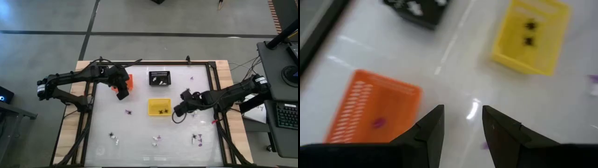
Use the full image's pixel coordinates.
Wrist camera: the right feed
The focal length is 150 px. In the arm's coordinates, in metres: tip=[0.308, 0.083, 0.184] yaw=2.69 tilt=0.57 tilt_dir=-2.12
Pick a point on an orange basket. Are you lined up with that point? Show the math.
Orange basket: at (372, 112)
Going straight down, the gripper lands at: (450, 116)
Error right in the image ≈ -0.147 m
Error up in the image ≈ 0.007 m
Image right, in the arm's axes = (cos(yaw), sin(yaw)) = (cos(2.69), sin(2.69)) = (-0.900, 0.436)
Image up, in the arm's axes = (-sin(yaw), cos(yaw)) = (-0.436, -0.900)
Move = error right × image right + error up × image up = -0.147 × (-0.900, 0.436) + 0.007 × (-0.436, -0.900) = (0.129, -0.070) m
Target = tip + move = (0.308, 0.083) + (0.129, -0.070) = (0.437, 0.013) m
Length of the move = √(0.129² + (-0.070)²) = 0.147 m
Lined up (within 0.02 m)? 0.147 ≥ 0.02, so no
